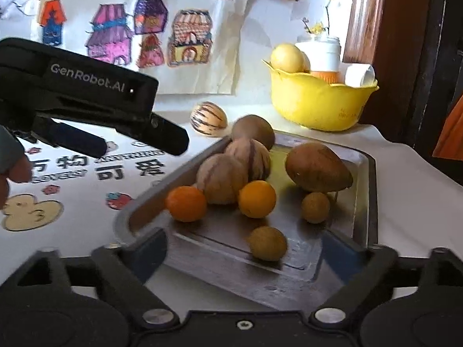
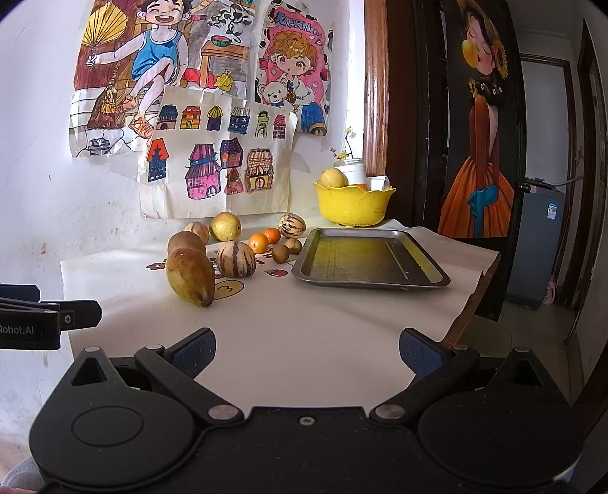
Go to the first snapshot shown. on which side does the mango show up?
right

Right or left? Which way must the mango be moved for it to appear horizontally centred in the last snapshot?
right

